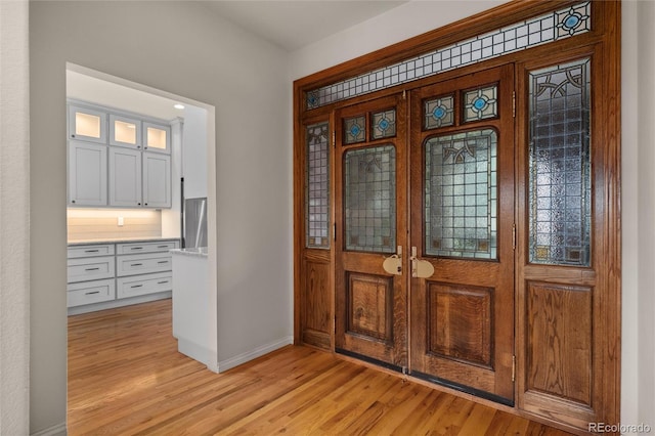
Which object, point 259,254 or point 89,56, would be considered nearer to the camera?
point 89,56

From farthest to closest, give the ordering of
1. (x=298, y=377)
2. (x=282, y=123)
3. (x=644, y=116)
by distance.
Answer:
(x=282, y=123) > (x=298, y=377) > (x=644, y=116)

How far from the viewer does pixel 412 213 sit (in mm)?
2664

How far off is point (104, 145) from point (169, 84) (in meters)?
3.42

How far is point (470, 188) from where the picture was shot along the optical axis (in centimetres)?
242

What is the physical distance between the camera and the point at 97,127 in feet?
16.7

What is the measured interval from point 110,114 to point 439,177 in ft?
16.9

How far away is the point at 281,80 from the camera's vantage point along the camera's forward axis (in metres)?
3.43

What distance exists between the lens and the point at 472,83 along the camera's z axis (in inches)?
94.7

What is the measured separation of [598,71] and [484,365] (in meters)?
1.99

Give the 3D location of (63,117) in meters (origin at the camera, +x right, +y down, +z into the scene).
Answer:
(-1.59, -0.61, 2.02)

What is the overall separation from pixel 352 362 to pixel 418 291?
0.95 metres

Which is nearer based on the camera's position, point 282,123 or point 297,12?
point 297,12

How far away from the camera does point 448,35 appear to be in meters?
2.47

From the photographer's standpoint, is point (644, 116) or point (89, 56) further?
point (89, 56)

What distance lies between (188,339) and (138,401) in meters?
0.78

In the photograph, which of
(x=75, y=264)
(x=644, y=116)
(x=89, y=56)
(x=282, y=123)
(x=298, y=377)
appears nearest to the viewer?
(x=644, y=116)

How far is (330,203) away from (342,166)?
37 cm

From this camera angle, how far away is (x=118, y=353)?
10.6ft

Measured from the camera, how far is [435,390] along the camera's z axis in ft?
8.27

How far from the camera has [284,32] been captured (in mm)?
3119

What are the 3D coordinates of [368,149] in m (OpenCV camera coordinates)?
(0.37, -0.60, 2.96)

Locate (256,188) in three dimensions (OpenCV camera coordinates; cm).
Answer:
(-67, -28, 316)
